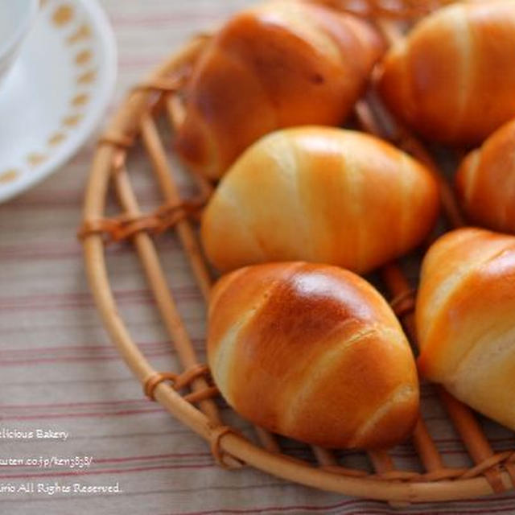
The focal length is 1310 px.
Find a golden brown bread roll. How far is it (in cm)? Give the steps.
Pixel: (319, 203)
Opposite edges: (204, 212), (436, 191)
Size in pixels = sqrt((436 - 204)**2 + (212 - 191)**2) = 233 px
True size ~ 9.5 cm
Distance from the camera = focal length * true size / size in pixels = 1310 * 9.5 / 233 = 53.4 cm
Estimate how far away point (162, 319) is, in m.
0.560
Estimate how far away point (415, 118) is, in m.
0.587
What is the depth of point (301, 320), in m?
0.485
